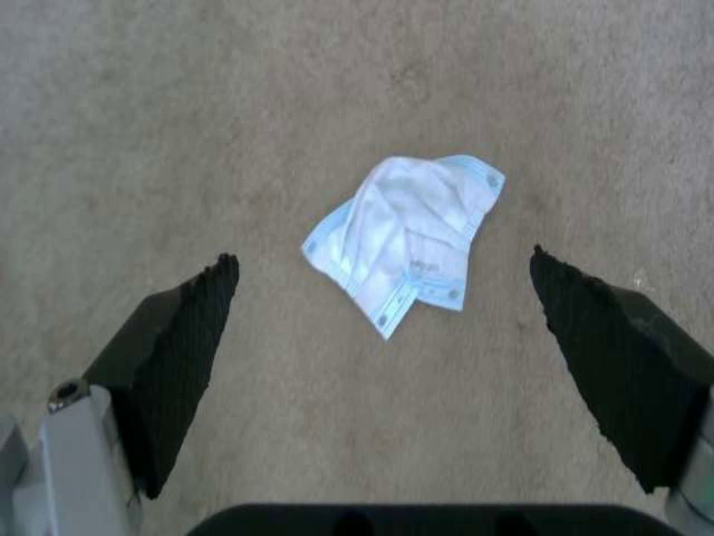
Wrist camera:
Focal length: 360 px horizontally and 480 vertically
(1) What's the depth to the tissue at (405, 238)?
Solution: Somewhere near 10.4 inches.
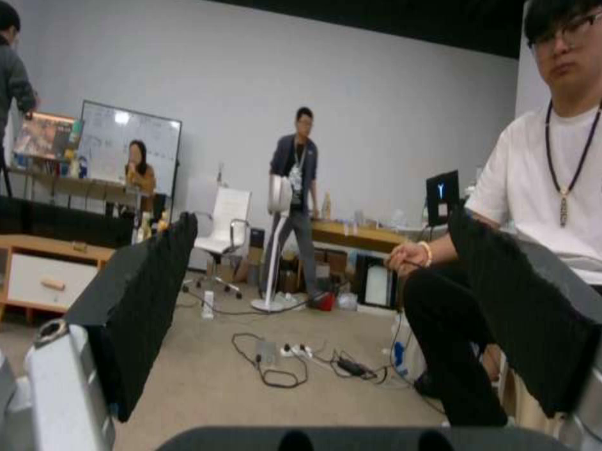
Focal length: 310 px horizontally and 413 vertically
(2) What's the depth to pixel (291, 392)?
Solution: Somewhere near 60.6 inches.
